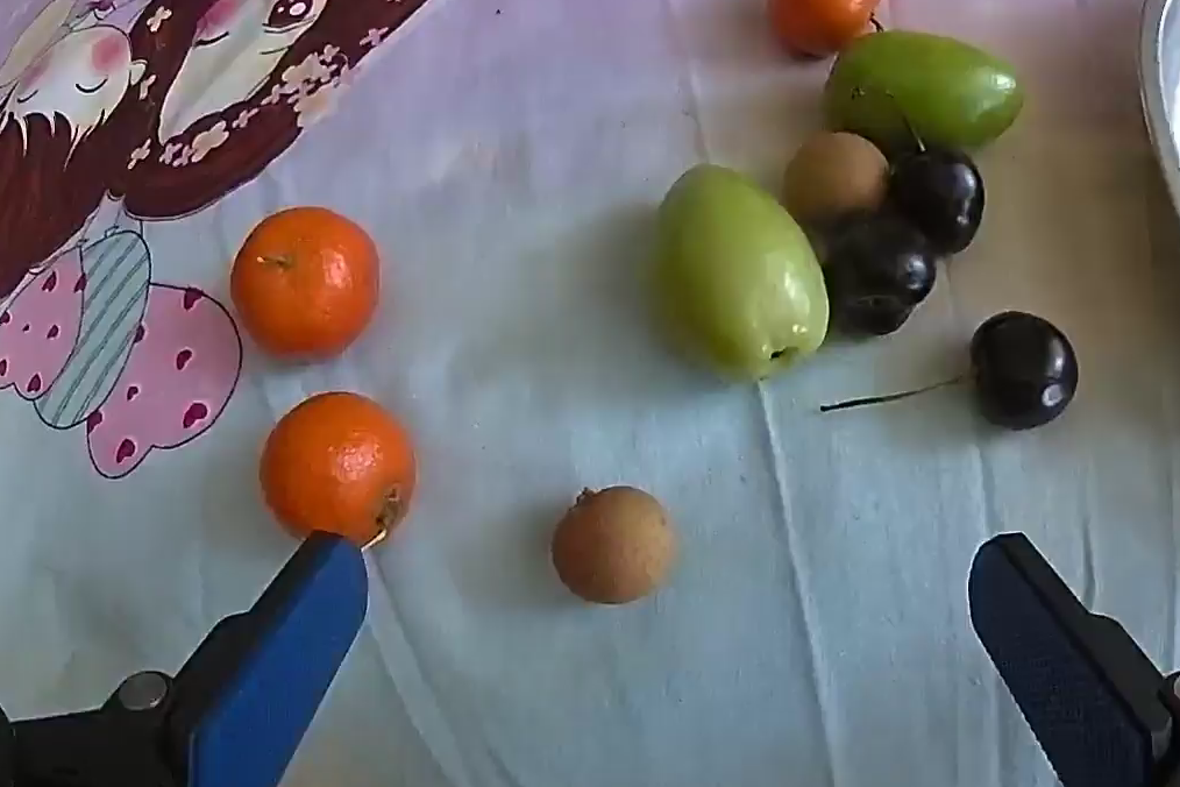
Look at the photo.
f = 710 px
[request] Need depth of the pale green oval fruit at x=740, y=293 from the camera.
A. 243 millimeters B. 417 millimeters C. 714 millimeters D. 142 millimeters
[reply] D
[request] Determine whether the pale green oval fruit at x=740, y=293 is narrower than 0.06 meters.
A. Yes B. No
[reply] A
